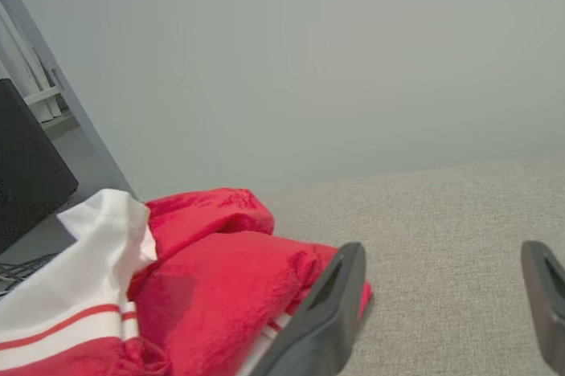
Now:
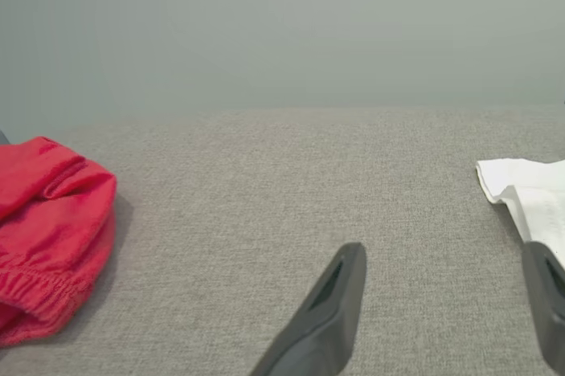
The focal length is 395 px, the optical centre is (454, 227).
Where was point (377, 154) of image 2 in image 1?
[488, 211]
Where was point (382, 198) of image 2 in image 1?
[503, 250]
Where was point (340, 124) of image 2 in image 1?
[449, 185]
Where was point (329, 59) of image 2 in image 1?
[419, 123]
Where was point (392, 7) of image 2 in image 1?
[472, 72]
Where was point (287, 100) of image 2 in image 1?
[384, 162]
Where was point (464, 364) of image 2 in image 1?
out of view
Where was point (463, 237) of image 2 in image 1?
out of view
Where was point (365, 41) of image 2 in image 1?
[450, 103]
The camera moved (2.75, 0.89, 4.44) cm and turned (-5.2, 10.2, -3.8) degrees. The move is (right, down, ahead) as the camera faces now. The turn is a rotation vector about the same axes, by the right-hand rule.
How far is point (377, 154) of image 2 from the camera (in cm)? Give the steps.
Same point in image 1: (488, 211)
Lens distortion: small
With the camera's turn undone = (488, 211) rotated by (5.2, -10.2, 3.8) degrees = (420, 175)
Shift in x = 420 − 377 = 43 px
Pixels from centre = 420 − 454 = -34 px
Depth = (focal length × move right − pixels from centre × move ahead) ÷ shift = (395 × 2.75 − (-34) × 4.44) ÷ 43 = (1086.25 − (-150.96)) ÷ 43 = 1237.21 ÷ 43 = 28.8 cm
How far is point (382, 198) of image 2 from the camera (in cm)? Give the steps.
Same point in image 1: (503, 250)
Lens distortion: small
With the camera's turn undone = (503, 250) rotated by (5.2, -10.2, 3.8) degrees = (432, 215)
Shift in x = 432 − 382 = 50 px
Pixels from centre = 432 − 454 = -22 px
Depth = (focal length × move right − pixels from centre × move ahead) ÷ shift = (395 × 2.75 − (-22) × 4.44) ÷ 50 = (1086.25 − (-97.68)) ÷ 50 = 1183.93 ÷ 50 = 23.7 cm
